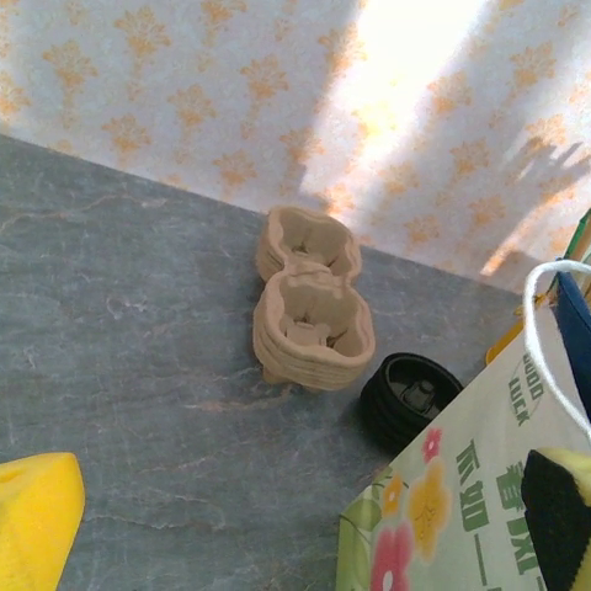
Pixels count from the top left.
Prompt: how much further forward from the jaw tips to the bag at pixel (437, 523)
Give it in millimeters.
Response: 109 mm

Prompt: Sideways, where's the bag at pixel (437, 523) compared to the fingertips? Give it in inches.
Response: 2.9 in to the right

